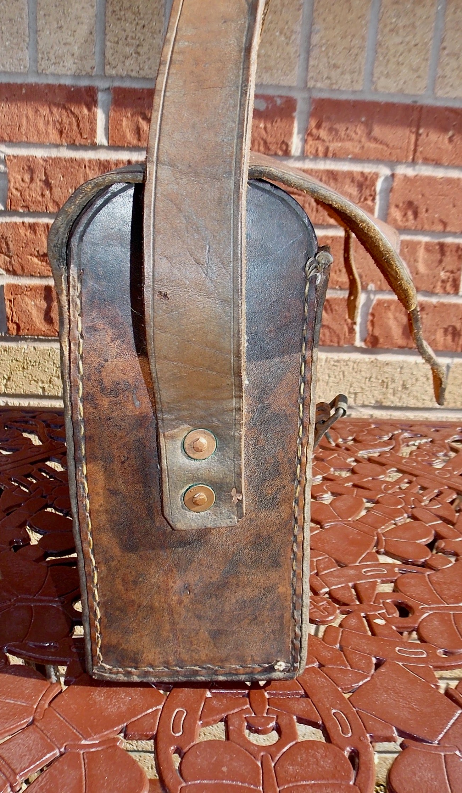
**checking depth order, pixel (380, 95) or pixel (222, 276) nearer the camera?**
Pixel (222, 276)

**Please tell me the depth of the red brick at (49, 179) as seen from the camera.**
855 millimetres

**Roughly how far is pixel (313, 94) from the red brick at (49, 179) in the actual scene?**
297 millimetres

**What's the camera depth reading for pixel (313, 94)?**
833 millimetres

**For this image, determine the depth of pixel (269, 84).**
829 millimetres

